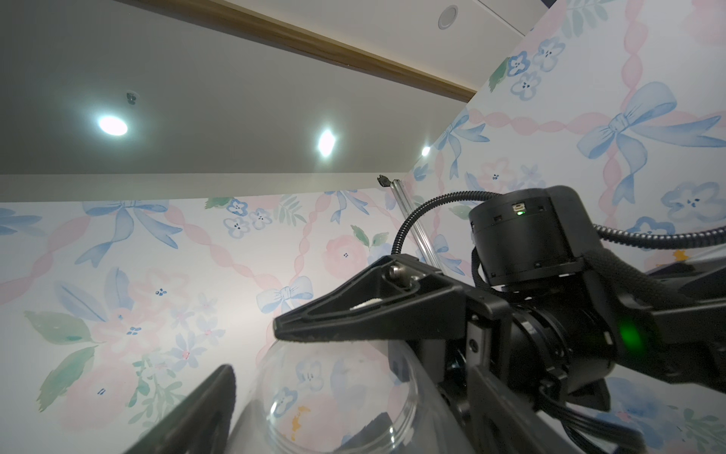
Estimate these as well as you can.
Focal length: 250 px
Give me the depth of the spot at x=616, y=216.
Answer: 52 cm
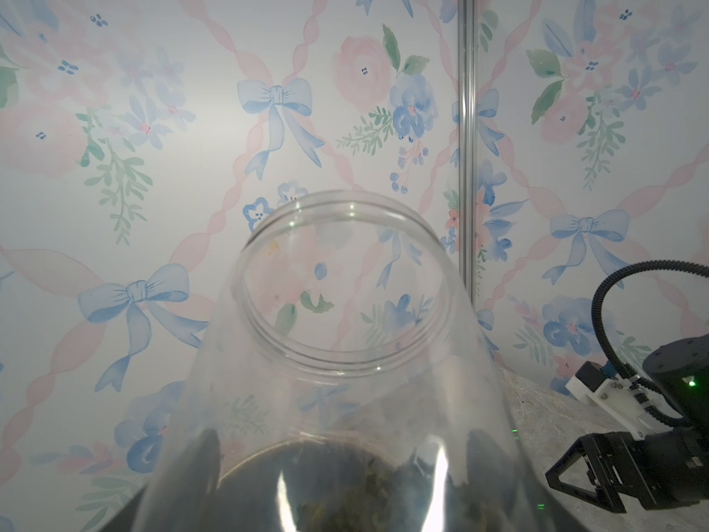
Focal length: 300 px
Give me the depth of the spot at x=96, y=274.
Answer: 43 cm
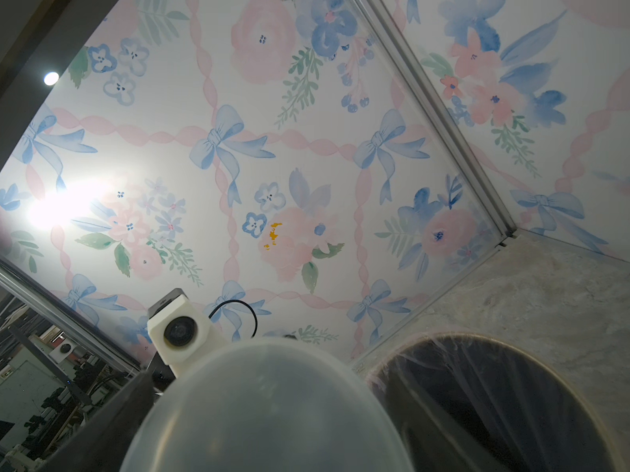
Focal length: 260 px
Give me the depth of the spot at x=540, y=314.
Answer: 57 cm
